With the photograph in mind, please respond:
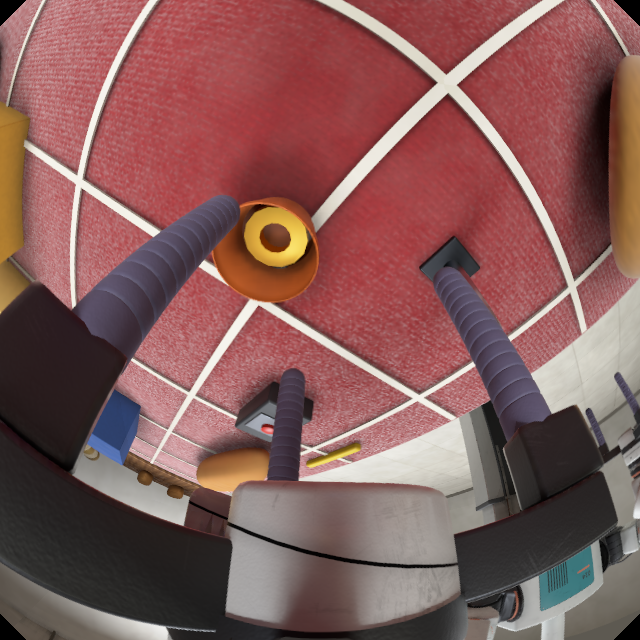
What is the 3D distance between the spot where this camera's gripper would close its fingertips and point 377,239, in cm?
9.6

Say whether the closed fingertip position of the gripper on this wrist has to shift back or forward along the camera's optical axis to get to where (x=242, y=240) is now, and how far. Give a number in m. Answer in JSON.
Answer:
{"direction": "forward", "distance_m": 0.072}

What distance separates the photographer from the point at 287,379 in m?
0.164

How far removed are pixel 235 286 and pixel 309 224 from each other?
3.02 inches

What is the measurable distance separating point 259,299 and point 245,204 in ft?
0.247

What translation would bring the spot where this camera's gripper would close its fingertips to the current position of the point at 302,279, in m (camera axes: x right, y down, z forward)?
(-0.015, -0.017, 0.060)

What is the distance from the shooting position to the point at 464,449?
7.274ft

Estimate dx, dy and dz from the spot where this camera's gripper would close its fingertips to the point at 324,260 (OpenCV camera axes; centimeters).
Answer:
(0.2, -3.8, 8.4)

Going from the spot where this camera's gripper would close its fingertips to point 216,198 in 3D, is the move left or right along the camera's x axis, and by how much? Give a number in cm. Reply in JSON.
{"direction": "left", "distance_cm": 4.4}

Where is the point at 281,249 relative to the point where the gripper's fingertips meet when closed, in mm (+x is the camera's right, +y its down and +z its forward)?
(-34, -44, 69)

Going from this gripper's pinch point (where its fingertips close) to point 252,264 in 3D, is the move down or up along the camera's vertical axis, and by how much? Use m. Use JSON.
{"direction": "up", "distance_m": 0.034}

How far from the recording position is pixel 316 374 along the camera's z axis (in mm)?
323

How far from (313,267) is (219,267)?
71 mm

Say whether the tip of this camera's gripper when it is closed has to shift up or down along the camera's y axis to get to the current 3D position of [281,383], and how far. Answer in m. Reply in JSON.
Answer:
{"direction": "down", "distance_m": 0.055}

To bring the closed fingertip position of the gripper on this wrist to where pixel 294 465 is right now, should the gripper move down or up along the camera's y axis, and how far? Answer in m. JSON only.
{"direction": "down", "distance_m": 0.089}

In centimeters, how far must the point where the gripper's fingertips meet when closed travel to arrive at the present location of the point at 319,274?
9.7

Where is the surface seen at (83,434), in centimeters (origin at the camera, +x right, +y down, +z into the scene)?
(-3.4, 1.7, 2.4)

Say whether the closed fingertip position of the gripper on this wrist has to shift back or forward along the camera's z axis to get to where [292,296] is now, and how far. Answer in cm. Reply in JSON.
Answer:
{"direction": "forward", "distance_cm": 5.4}

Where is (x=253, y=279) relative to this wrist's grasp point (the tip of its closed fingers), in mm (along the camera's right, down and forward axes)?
(-57, -20, 70)

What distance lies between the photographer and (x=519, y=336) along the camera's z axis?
25.6cm
